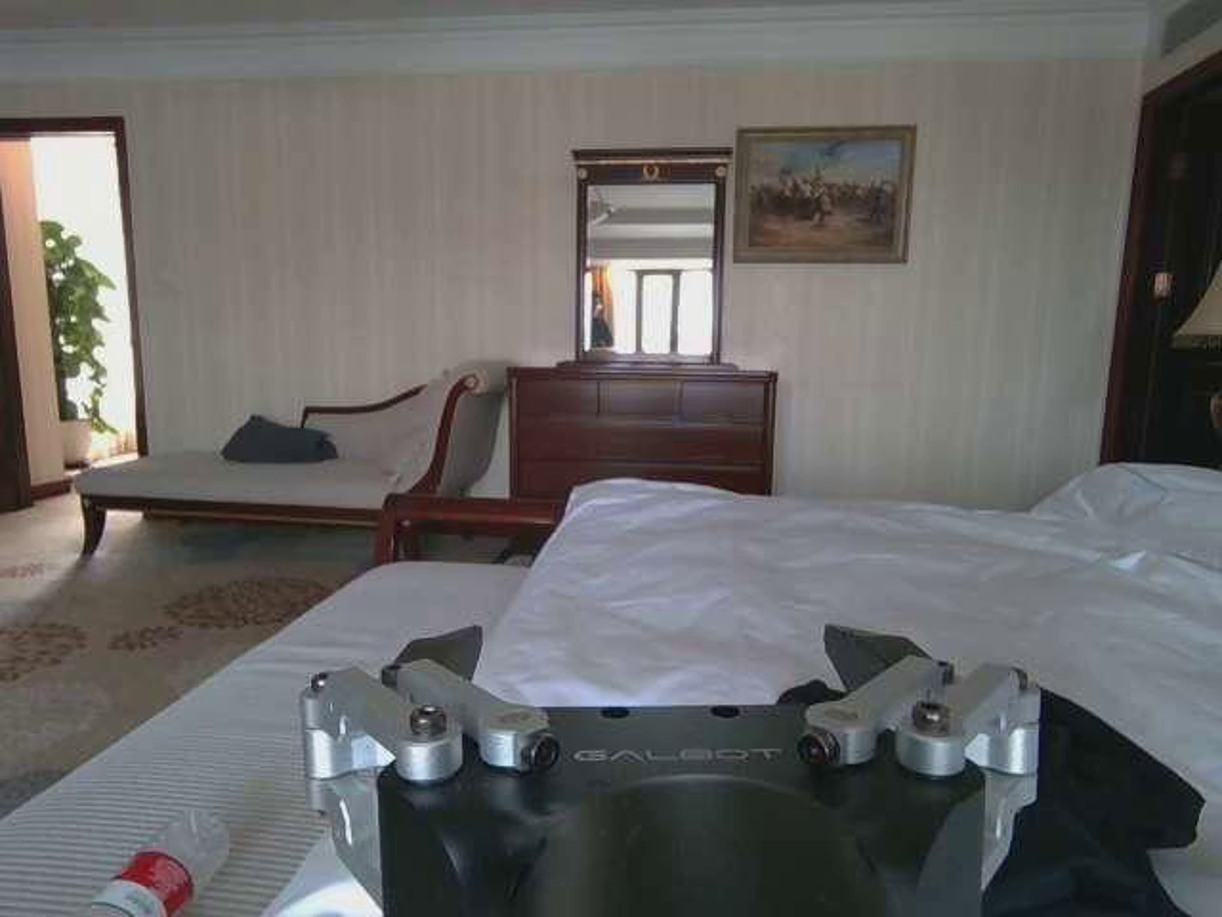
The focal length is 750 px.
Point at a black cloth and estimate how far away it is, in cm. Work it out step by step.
Position in the image: (260, 440)
Endpoints: (230, 438), (329, 438)
Apparent size = 329 - 230 = 99 px
Real size ~ 44.7 cm
Depth = focal length * real size / apparent size = 750 * 44.7 / 99 = 338.6 cm
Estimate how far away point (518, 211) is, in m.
3.634
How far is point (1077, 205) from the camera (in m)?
3.351
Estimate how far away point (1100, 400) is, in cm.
345.6
